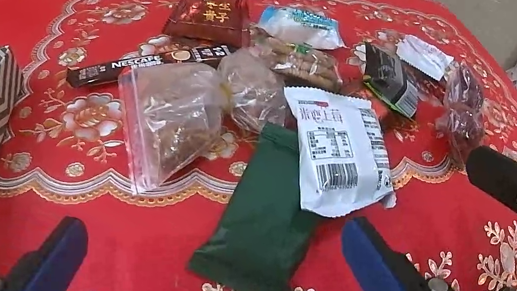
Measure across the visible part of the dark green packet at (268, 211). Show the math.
True span ≈ 4.6 cm
Endpoints: (231, 196), (313, 231)
Span in the image = √((313 - 231)² + (231 - 196)²) = 89 px
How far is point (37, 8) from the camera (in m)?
0.315
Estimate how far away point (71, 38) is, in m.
0.266
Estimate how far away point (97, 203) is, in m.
0.161
